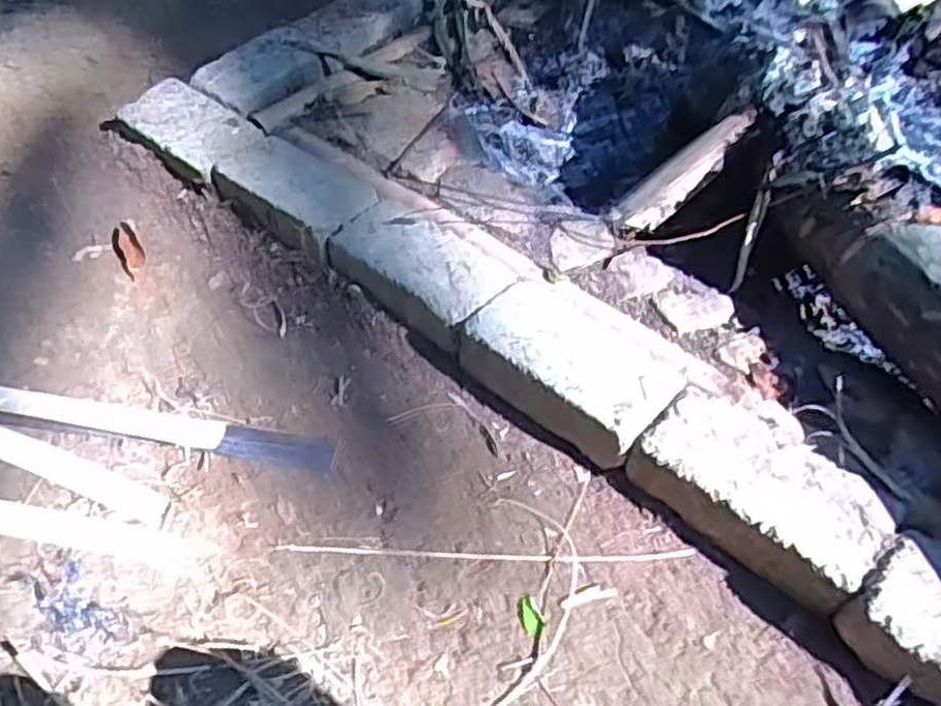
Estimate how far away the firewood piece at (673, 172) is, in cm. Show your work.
Opposite edges: (618, 229), (755, 112)
Real size ≈ 22.7 cm
Size in pixels = √((755 − 618)² + (229 − 112)²) = 180 px
Focal length ≈ 770 px
Depth = focal length × real size ÷ size in pixels = 770 × 22.7 ÷ 180 = 97.1 cm
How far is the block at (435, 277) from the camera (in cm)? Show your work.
Opposite edges: (329, 241), (458, 347)
Real size ≈ 19.6 cm
Size in pixels = √((458 − 329)² + (347 − 241)²) = 167 px
Depth = focal length × real size ÷ size in pixels = 770 × 19.6 ÷ 167 = 90.4 cm
